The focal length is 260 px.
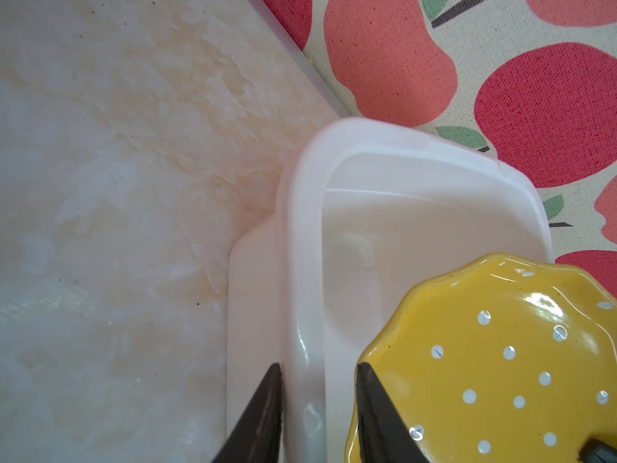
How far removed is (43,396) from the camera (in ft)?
0.575

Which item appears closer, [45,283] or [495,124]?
[45,283]

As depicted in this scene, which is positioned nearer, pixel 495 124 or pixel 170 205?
pixel 170 205

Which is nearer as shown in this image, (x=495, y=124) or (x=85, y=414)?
(x=85, y=414)

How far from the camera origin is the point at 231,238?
0.252m

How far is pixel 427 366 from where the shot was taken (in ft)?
0.462

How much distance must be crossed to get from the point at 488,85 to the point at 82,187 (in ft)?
1.303

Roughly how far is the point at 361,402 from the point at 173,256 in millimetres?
195

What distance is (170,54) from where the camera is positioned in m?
0.236

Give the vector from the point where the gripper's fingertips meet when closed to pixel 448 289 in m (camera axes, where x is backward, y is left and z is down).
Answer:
(-0.048, -0.075, -0.018)

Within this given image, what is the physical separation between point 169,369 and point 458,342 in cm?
21.2

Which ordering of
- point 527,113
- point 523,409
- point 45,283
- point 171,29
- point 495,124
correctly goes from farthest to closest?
point 495,124
point 527,113
point 171,29
point 45,283
point 523,409

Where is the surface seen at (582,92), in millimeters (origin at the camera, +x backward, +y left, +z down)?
(-249, -282, -134)

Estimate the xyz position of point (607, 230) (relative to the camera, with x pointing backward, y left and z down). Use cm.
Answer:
(-35.3, -43.3, -0.1)

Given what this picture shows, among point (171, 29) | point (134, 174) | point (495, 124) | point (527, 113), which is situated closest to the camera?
point (134, 174)

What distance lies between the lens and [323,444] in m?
0.080

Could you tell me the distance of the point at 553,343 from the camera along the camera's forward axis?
145 mm

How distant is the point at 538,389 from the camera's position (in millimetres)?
142

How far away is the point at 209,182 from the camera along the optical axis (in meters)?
0.245

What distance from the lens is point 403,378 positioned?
13.8cm

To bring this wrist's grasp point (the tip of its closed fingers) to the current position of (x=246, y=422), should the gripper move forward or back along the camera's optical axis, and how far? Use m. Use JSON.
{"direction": "back", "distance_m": 0.027}

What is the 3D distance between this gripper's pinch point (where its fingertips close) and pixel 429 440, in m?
0.088

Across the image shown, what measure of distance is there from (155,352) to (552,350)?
0.270 metres

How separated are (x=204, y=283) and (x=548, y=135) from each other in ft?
1.350

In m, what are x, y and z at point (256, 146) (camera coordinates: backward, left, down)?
(-0.275, 0.055, -0.085)

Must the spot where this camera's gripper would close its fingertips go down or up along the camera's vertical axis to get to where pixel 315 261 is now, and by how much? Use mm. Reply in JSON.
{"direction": "up", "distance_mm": 39}

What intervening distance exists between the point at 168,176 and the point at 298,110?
0.165 m
